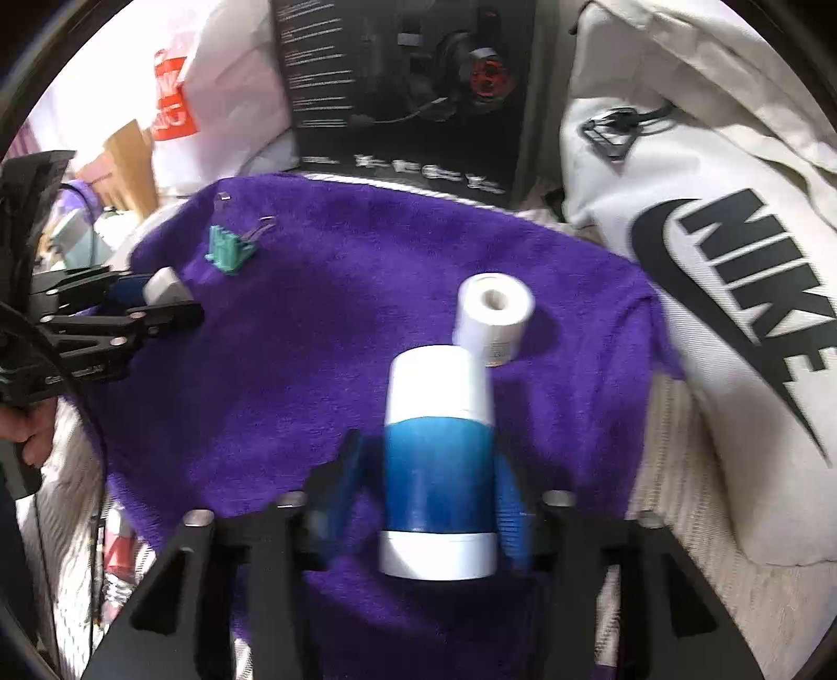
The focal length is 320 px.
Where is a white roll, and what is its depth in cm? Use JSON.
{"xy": [492, 319], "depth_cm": 11.9}
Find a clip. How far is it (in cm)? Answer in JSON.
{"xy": [230, 251], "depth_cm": 17.4}
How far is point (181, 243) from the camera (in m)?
0.192
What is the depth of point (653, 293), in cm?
11.7
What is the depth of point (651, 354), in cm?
10.9
